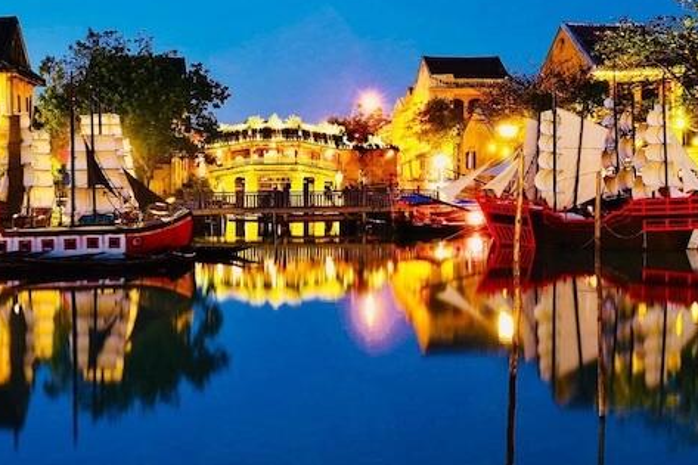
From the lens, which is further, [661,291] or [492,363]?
[661,291]

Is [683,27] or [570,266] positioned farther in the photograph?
[683,27]

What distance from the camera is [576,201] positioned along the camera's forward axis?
4042 cm

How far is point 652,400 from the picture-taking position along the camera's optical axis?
14825 mm

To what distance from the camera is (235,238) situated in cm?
5274

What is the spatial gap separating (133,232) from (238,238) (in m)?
20.7

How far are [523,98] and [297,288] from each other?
89.7 feet

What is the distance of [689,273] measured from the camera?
31.3 meters

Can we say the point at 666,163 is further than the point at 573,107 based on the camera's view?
No

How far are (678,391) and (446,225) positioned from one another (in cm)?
3516

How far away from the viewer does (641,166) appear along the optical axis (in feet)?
134

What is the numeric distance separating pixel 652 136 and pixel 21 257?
76.6 feet

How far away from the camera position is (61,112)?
45888mm

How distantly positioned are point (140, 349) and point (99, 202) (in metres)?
16.8

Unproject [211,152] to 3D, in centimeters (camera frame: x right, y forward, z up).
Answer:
(-1001, 7784, 582)

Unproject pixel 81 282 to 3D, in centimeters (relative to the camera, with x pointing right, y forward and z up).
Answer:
(-738, 2951, -139)

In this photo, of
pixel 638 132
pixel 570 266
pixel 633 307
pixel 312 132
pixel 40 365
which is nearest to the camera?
pixel 40 365

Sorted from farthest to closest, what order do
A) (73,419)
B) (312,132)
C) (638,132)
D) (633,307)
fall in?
(312,132)
(638,132)
(633,307)
(73,419)

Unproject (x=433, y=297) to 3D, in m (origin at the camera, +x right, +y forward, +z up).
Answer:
(2.12, 26.83, -1.64)

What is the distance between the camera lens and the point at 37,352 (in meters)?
18.9

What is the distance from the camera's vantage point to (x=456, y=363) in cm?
1808

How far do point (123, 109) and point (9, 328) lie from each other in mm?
26812

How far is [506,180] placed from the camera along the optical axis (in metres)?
43.0
